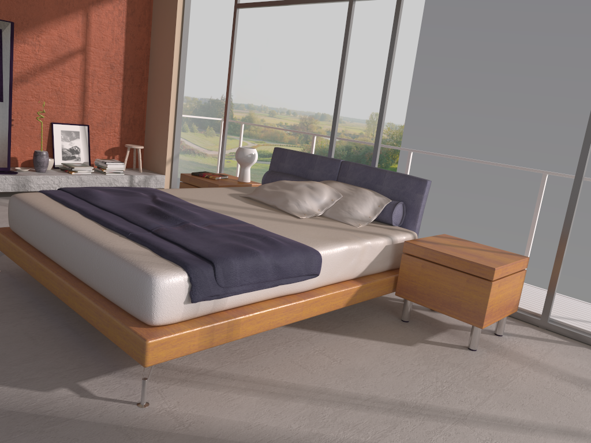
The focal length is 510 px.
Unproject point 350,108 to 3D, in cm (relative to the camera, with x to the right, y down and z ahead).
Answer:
(256, -526, 2374)

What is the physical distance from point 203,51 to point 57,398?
871 inches

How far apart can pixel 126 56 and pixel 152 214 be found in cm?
439

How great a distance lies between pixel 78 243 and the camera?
2.63 m

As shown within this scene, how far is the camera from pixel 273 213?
374 centimetres

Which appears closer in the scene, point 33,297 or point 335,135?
point 33,297

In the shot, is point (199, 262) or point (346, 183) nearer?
point (199, 262)

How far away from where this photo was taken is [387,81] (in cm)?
453

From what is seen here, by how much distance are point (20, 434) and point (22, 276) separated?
5.85 ft

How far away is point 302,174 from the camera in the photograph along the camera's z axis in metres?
4.65

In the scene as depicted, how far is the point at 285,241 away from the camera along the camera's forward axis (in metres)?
2.90

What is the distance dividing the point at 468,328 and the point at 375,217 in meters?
1.01

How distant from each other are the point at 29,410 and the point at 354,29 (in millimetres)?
23215

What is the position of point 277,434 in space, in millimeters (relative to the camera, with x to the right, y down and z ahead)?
(-73, 888, 2130)

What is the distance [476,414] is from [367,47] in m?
22.7

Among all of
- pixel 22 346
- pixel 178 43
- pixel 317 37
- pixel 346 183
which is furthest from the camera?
pixel 317 37

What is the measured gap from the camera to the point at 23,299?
10.2 feet

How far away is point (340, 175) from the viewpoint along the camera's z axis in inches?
172

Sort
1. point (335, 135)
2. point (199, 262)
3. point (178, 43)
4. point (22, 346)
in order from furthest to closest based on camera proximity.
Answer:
1. point (178, 43)
2. point (335, 135)
3. point (22, 346)
4. point (199, 262)

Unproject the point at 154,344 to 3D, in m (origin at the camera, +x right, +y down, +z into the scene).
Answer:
(-0.60, 0.52, 2.17)

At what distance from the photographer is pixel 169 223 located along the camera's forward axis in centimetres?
292

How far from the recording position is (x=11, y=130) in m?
5.89
